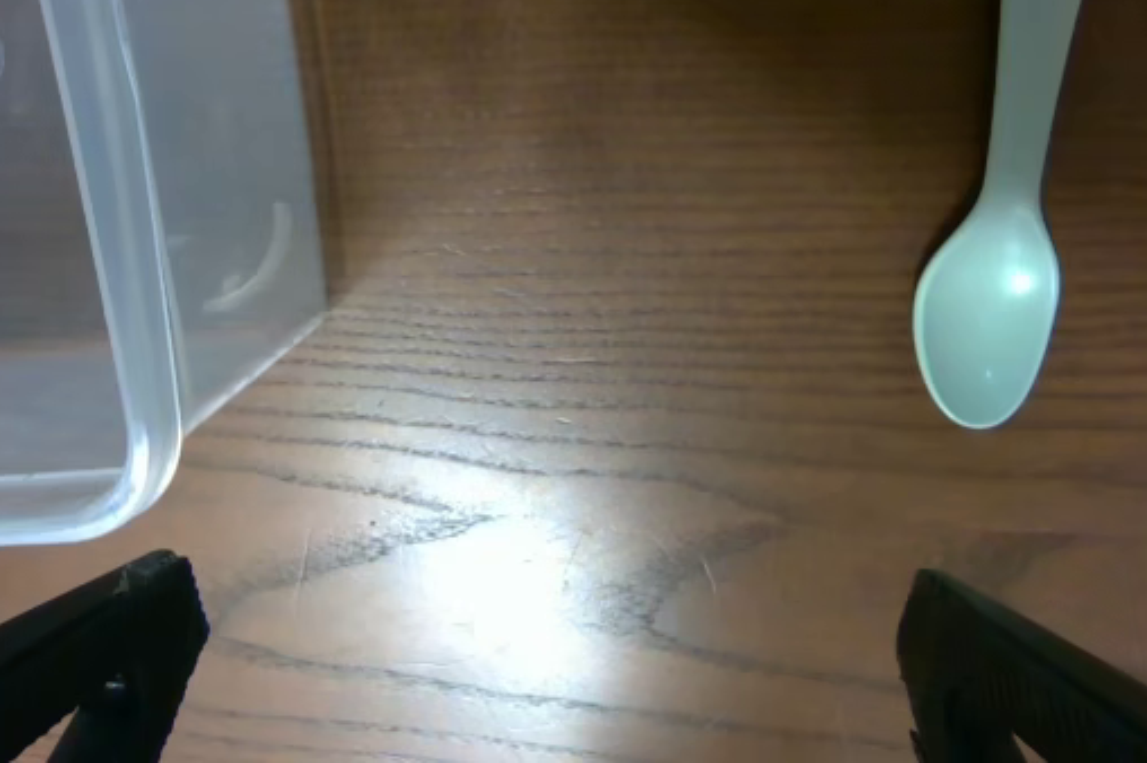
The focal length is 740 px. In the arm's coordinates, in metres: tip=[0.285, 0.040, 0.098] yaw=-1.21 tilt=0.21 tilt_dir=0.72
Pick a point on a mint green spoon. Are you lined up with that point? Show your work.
Mint green spoon: pixel (985, 303)
Going straight down, the gripper lands at: (572, 389)
Offset right in the image: about 0.101 m
Offset up in the image: about 0.027 m
Image right, in the arm's axes = (cos(yaw), sin(yaw)) = (cos(-1.21), sin(-1.21)) = (0.353, -0.936)
Image up, in the arm's axes = (-sin(yaw), cos(yaw)) = (0.936, 0.353)
Move = offset right * image right + offset up * image up = 0.101 * (0.353, -0.936) + 0.027 * (0.936, 0.353) = (0.061, -0.085) m
Target = tip + move = (0.285, 0.040) + (0.061, -0.085) = (0.346, -0.045) m
Length of the move = sqrt(0.061^2 + (-0.085)^2) = 0.105 m
Lined up (within 0.02 m)? 0.105 >= 0.02, so no
